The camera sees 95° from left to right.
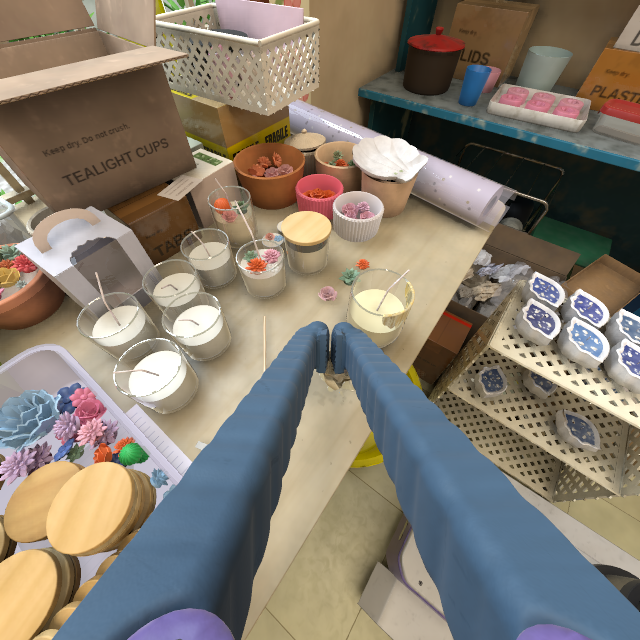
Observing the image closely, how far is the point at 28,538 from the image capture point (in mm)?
261

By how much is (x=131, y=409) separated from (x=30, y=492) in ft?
0.347

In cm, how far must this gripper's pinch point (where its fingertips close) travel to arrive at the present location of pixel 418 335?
17.6

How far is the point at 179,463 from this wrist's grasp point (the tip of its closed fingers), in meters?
0.212

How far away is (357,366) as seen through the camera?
205 millimetres

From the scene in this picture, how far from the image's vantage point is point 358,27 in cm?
94.4

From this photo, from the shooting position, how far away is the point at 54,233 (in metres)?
0.368

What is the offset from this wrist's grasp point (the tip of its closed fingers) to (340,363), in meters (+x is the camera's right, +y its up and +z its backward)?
(0.008, -0.014, 0.032)

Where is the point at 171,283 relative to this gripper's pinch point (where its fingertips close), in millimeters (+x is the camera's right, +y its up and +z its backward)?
(-224, 79, -115)

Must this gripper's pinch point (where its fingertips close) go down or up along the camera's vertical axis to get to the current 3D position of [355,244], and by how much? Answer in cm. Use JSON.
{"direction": "up", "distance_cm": 16.5}

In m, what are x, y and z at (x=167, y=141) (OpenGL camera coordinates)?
(-0.240, 0.281, -0.456)

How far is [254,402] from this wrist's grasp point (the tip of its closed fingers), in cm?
18.3

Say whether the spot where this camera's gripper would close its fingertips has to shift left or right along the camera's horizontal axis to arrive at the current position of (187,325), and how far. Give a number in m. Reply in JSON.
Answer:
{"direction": "left", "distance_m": 0.182}

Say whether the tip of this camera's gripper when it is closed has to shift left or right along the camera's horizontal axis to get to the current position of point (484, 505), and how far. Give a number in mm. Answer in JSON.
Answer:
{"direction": "right", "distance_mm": 30}

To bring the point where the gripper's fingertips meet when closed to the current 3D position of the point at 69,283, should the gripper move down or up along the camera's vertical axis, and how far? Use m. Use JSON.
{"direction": "up", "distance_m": 0.070}

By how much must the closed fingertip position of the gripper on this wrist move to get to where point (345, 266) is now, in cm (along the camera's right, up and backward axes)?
(3.3, 11.8, -19.5)

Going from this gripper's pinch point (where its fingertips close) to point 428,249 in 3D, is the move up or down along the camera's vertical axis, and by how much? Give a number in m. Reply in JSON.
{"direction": "up", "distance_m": 0.154}

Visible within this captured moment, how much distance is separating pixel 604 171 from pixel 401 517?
1.563 m

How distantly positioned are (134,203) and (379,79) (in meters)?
1.162

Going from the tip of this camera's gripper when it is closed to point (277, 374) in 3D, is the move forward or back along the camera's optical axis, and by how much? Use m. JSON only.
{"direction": "back", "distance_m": 0.142}
